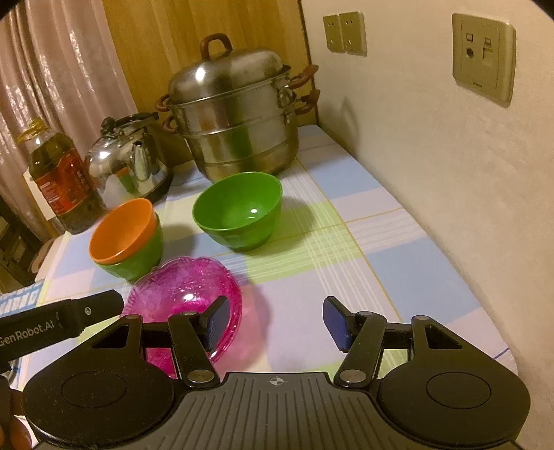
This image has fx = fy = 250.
the single green bowl at <239, 209> distance from viewpoint: 19 in
the pink plate at <187, 294> distance from viewpoint: 15 in
the orange bowl at <121, 230> distance from viewpoint: 18 in
the surface at <393, 315> distance from viewpoint: 12 in
the surface at <325, 51> distance from viewpoint: 20 in
the surface at <459, 90> distance from viewpoint: 8 in
